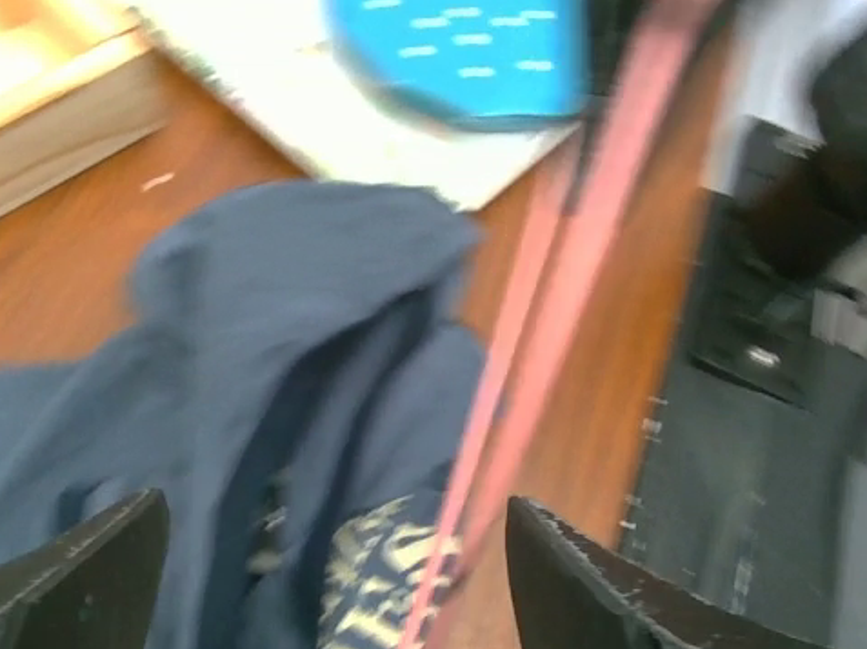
Considering only the image's vertical axis, the way the fabric seen at [473, 39] lies from the cloth seen at [295, 329] is up.
Taking the fabric seen at [473, 39] as reference, the cloth seen at [295, 329] appears on the left side in the photo.
toward the cloth seen at [295, 329], the camera-relative depth direction for the fabric seen at [473, 39]: closer
